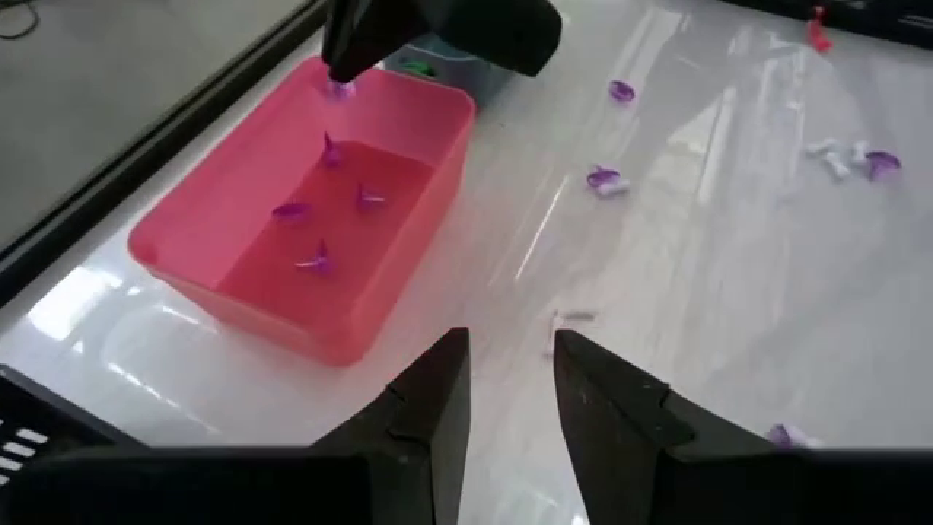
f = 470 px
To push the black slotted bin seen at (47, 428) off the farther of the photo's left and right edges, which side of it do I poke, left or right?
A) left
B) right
A
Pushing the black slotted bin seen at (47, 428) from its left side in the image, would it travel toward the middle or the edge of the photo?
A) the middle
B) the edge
A
